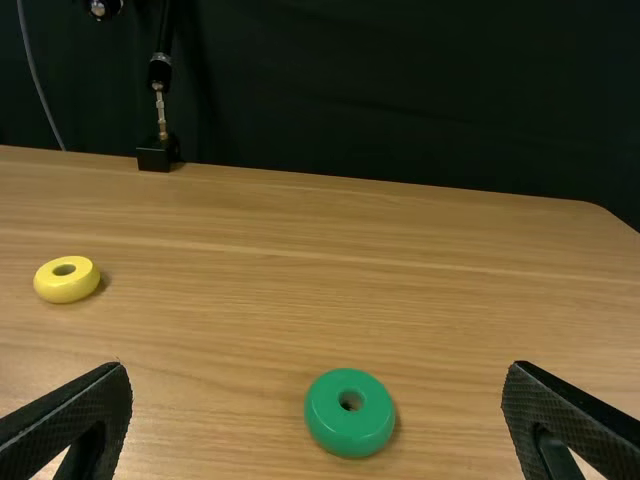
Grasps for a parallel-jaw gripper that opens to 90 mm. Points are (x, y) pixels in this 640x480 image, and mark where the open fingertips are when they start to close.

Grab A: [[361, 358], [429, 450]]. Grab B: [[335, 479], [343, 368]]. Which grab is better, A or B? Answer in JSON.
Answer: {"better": "B", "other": "slips"}

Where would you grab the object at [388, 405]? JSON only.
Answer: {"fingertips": [[289, 402], [408, 437]]}

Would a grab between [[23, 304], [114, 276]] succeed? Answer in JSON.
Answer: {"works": true}

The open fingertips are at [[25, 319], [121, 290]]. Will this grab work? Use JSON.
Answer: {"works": false, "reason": "slips"}

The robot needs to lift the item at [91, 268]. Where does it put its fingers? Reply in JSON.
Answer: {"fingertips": [[21, 298], [113, 273]]}

